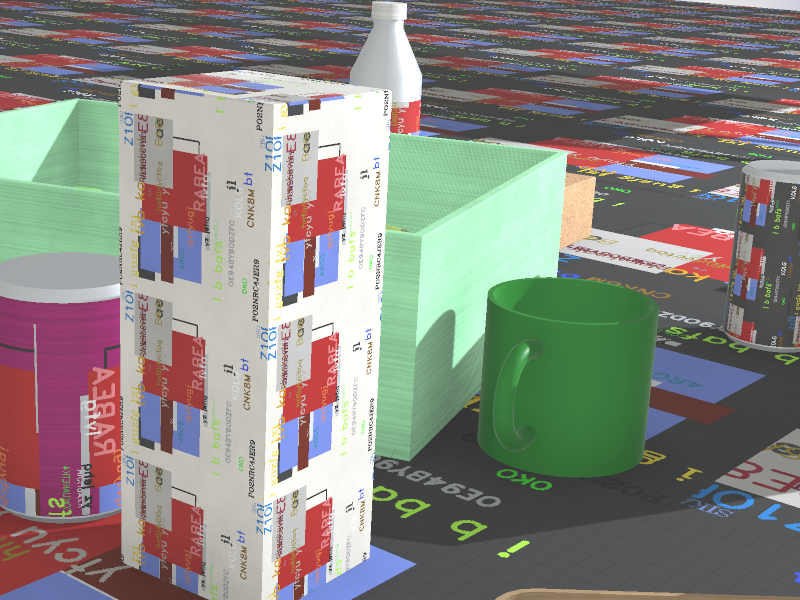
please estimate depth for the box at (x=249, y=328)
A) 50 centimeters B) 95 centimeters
A
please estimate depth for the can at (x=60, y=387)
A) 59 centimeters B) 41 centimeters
A
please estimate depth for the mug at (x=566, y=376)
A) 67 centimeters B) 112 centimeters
A
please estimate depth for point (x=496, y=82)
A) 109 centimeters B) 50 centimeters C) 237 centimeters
C
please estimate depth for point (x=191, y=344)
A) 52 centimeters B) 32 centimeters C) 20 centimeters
A
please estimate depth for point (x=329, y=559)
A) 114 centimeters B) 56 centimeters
B
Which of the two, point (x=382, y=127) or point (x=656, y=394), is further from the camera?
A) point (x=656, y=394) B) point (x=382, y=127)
A
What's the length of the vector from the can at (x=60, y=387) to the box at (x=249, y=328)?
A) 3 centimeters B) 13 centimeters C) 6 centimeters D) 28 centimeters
B
